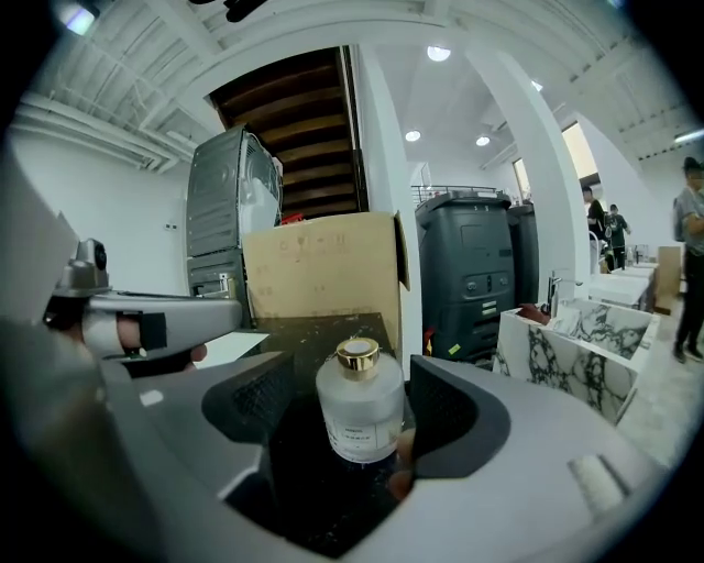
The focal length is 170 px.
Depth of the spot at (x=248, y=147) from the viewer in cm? 78.9 cm
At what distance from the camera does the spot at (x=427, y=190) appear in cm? 540.0 cm
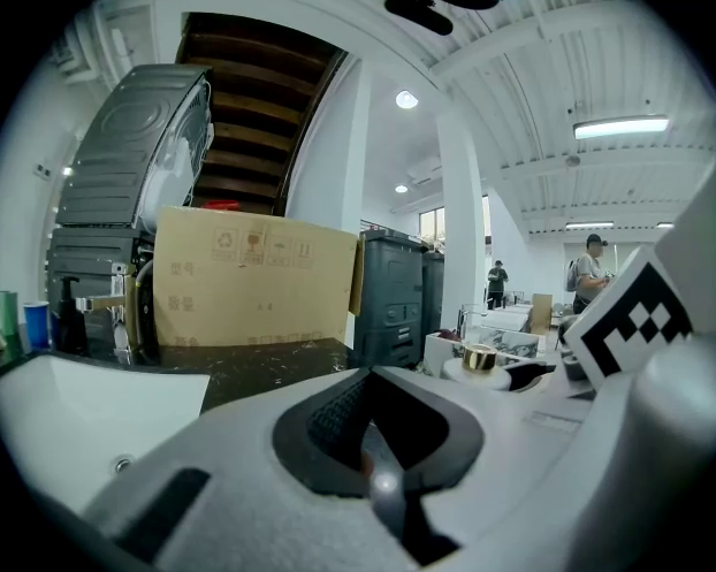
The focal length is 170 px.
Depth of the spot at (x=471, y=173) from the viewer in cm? 98.7 cm
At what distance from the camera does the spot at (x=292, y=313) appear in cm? 43.6 cm
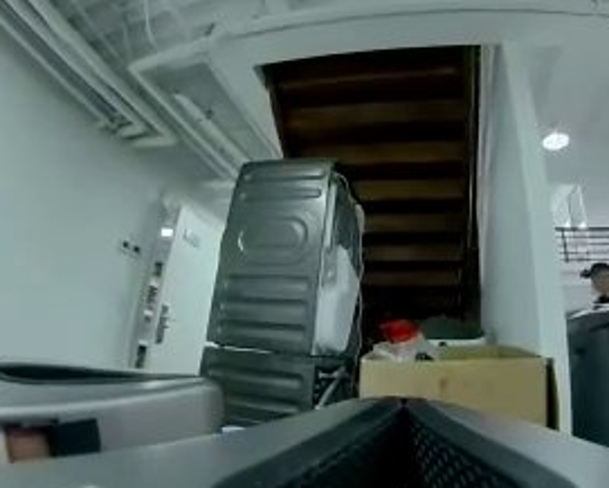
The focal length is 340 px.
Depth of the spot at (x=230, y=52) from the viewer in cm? 180.1 cm
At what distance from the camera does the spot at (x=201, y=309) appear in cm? 331.7 cm
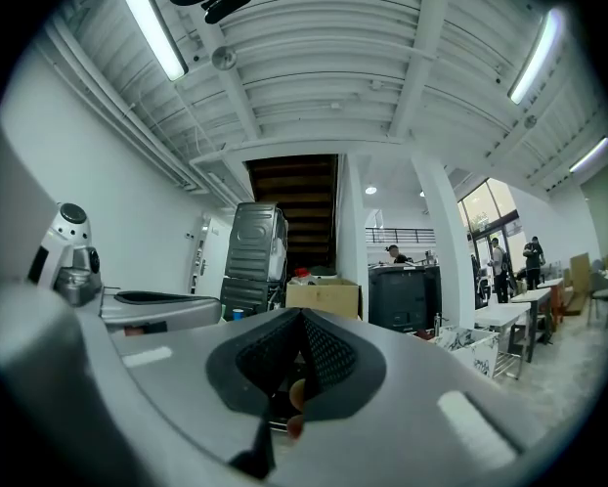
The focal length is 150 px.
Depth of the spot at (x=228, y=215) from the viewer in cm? 336.1 cm
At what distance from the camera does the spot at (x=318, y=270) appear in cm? 196.0 cm
